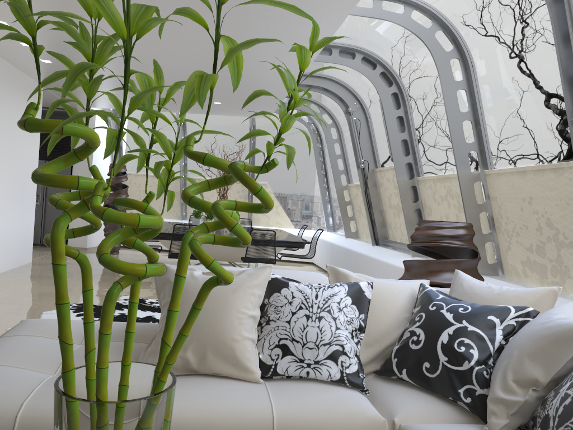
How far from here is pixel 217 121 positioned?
10825 mm

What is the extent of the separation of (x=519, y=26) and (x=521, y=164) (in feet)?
3.67

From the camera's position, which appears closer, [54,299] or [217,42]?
[217,42]

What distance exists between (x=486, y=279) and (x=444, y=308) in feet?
8.49

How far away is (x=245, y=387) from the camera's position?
6.88 ft

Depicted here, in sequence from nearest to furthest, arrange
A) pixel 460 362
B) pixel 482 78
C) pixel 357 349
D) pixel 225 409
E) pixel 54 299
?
pixel 225 409 < pixel 460 362 < pixel 357 349 < pixel 482 78 < pixel 54 299

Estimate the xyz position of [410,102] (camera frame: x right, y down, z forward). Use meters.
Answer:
(1.52, -1.39, 6.10)

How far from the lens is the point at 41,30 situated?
17.2 feet

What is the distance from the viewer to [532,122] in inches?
157

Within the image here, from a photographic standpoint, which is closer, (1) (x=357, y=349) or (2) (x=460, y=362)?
(2) (x=460, y=362)

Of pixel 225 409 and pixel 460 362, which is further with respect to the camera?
pixel 460 362

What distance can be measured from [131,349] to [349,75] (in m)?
6.68

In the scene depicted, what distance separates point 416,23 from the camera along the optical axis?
4598 mm

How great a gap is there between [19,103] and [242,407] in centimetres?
690

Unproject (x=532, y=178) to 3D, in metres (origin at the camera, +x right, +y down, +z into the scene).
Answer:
(2.00, -0.29, 4.03)

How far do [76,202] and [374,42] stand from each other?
23.8ft

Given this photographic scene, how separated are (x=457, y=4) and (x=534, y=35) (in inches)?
32.2

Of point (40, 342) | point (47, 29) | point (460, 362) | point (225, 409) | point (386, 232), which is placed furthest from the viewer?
point (386, 232)

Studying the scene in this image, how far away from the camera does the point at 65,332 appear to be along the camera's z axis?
2.65 feet

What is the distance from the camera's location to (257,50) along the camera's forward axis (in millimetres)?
5361

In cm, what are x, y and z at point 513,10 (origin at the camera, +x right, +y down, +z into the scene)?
(176, -158, 385)

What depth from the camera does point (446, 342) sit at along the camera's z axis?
2162mm

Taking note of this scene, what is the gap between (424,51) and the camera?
5255 mm
